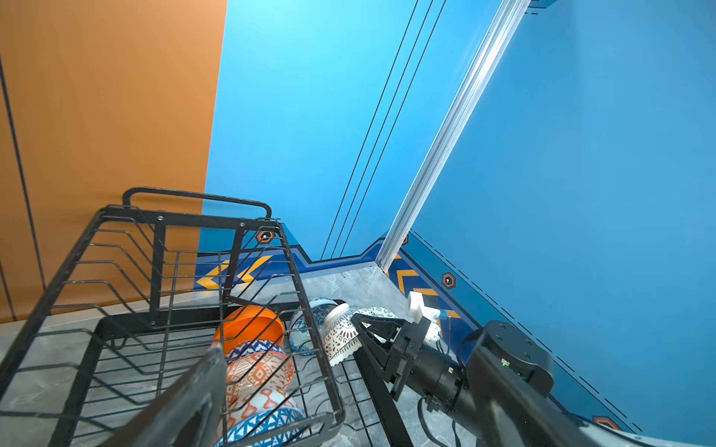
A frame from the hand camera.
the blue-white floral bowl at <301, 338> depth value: 50.0 centimeters
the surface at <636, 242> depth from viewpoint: 46.5 centimeters
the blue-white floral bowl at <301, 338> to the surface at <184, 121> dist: 40.9 centimeters
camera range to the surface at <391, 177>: 72.3 centimeters
